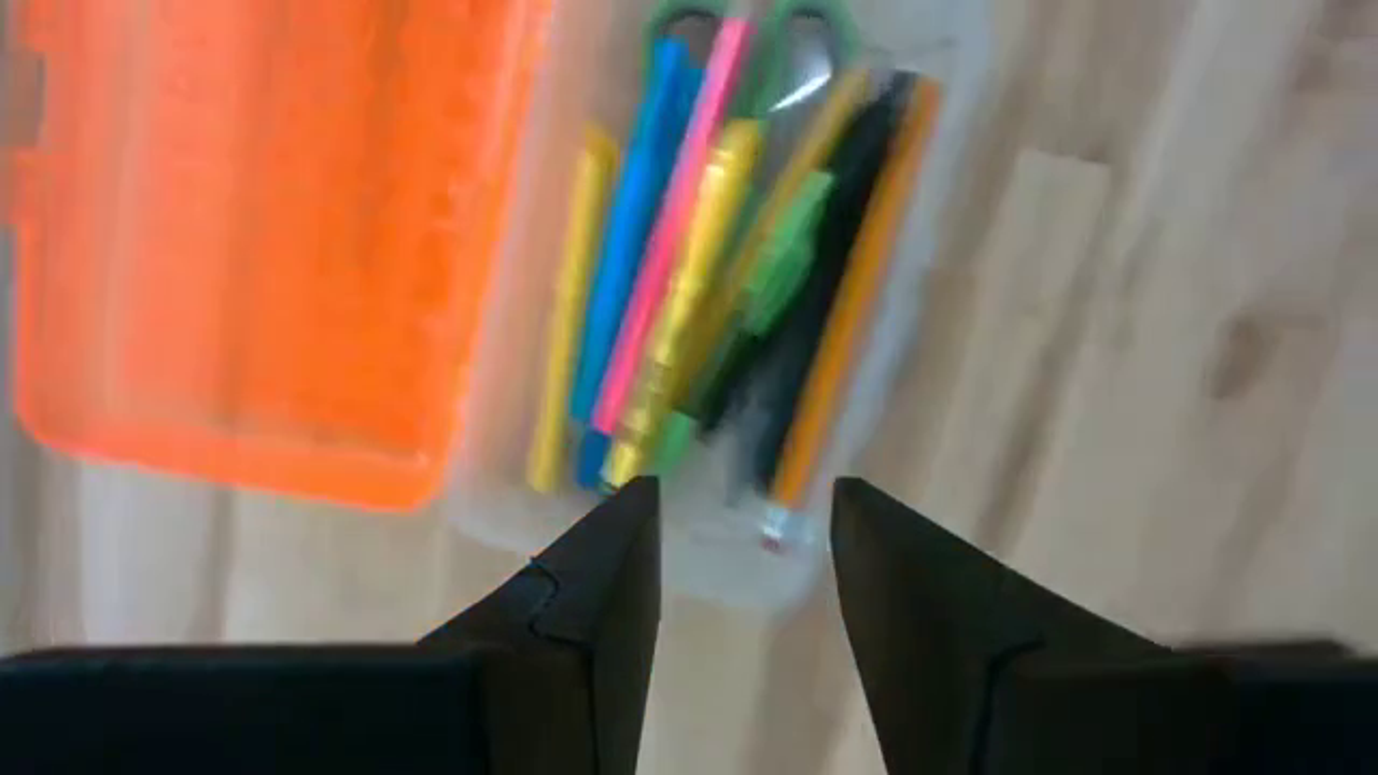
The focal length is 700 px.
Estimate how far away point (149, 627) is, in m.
0.288
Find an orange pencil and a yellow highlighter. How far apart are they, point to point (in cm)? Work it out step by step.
Orange pencil: at (849, 319), depth ≈ 25.3 cm
Yellow highlighter: at (595, 168), depth ≈ 23.9 cm
Difference across the image ≈ 10.3 cm
Depth difference = 25.3 − 23.9 = 1.4 cm
Distance = √(difference across the image² + depth difference²) = √(10.3² + 1.4²) = 10.4 cm
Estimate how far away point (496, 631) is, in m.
0.061
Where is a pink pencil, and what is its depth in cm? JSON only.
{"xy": [735, 35], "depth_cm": 22.4}
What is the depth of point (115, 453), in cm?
24.5
